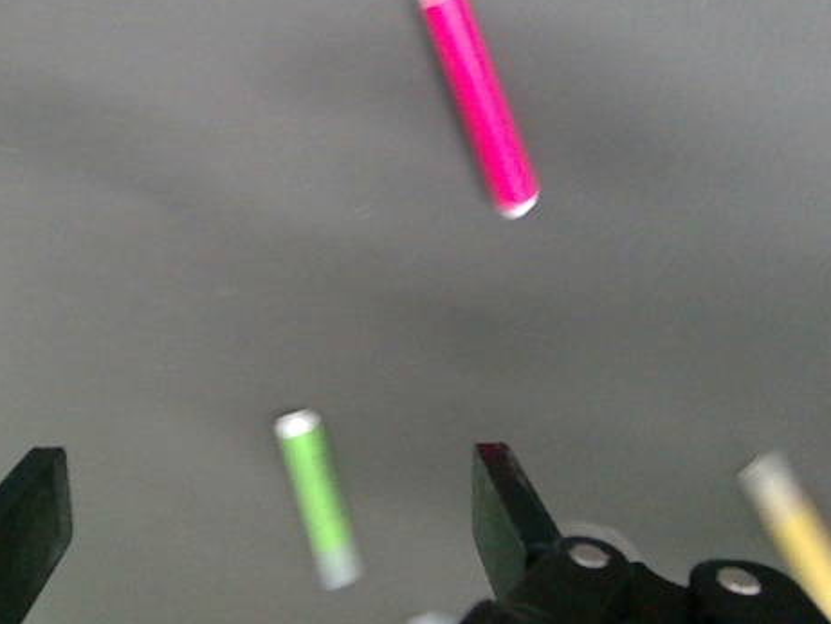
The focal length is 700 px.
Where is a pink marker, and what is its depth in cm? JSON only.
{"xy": [462, 49], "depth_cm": 27.5}
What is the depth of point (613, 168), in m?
0.299
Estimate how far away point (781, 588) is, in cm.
9.5
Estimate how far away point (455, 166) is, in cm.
30.5
